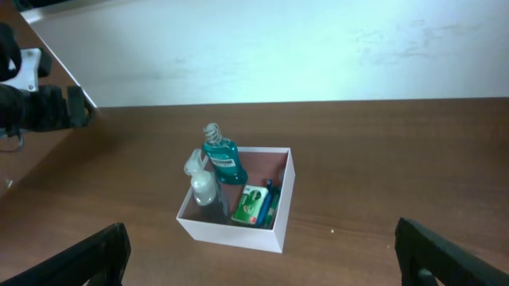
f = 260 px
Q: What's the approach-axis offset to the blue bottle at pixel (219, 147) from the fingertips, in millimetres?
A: Approximately 412 millimetres.
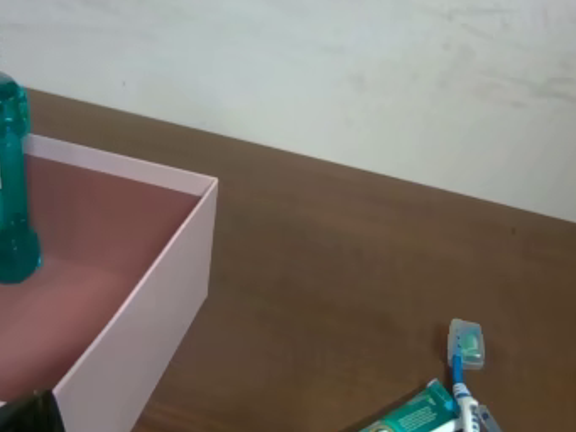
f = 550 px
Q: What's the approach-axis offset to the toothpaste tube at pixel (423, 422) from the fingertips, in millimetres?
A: Approximately 161 millimetres.
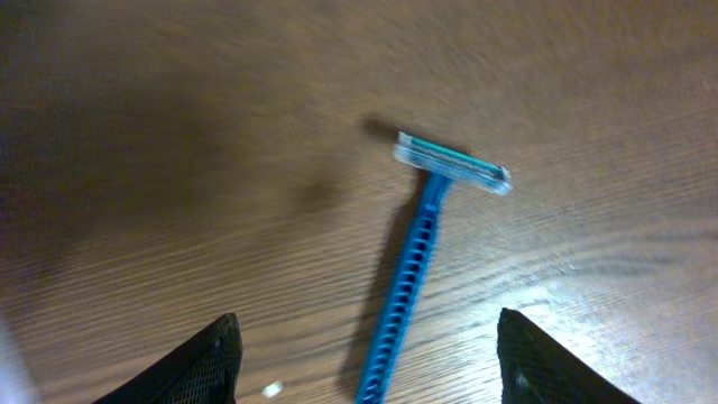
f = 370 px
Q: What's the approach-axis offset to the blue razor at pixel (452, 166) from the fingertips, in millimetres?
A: Approximately 71 millimetres.
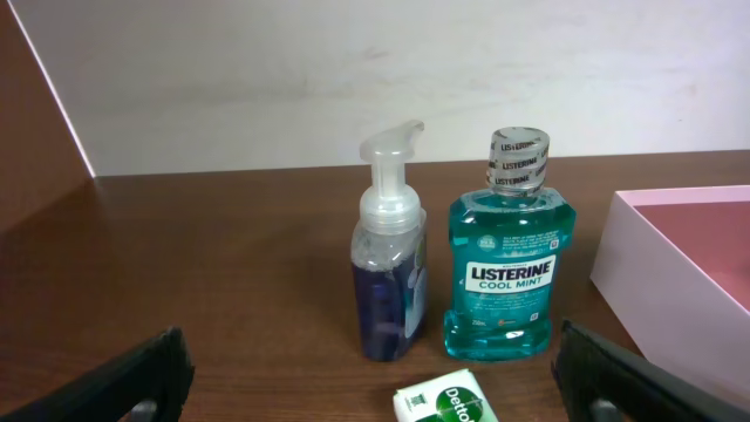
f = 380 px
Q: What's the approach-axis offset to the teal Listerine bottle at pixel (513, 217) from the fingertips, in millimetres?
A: Approximately 128 millimetres.
